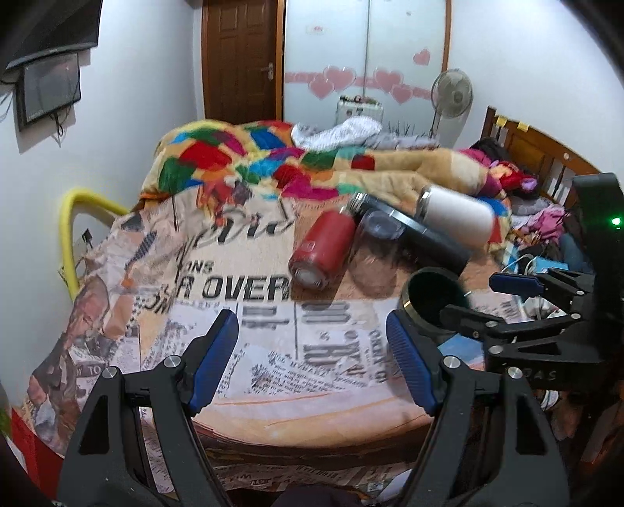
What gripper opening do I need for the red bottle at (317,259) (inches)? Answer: about 2.2in
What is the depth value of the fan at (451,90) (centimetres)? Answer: about 126.5cm
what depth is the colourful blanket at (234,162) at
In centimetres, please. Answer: about 73.4cm
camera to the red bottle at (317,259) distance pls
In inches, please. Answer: about 10.6in
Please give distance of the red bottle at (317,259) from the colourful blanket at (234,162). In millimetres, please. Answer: about 614mm
